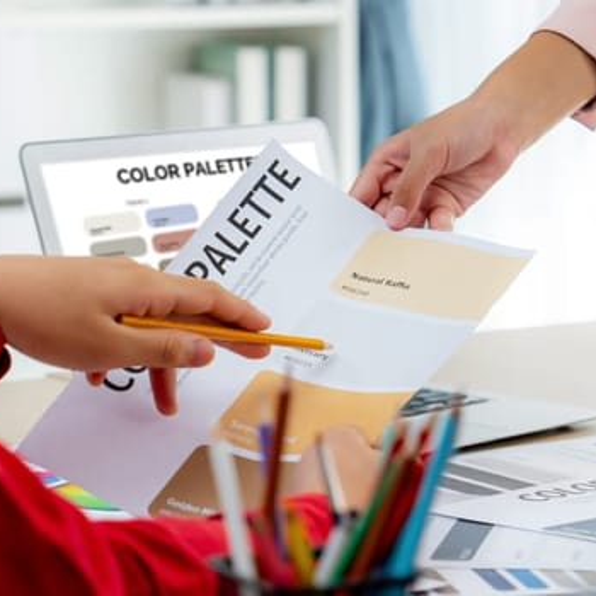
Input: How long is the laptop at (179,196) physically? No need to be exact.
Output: 40 cm
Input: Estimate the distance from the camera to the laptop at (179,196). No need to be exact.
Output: 190 cm
